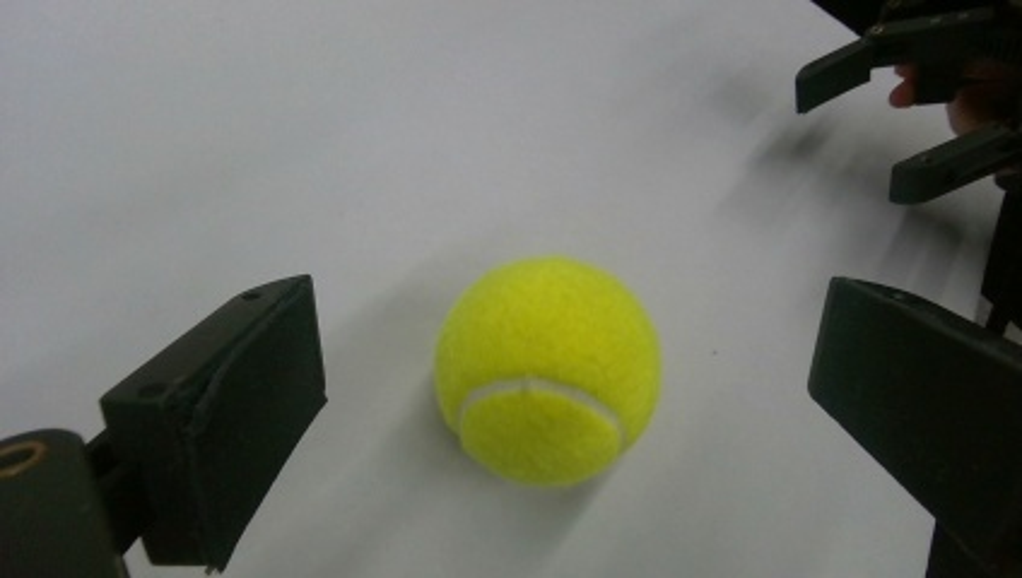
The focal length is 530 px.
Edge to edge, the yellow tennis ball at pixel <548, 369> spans 0.060 metres.
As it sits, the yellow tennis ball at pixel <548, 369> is 0.067 metres tall.
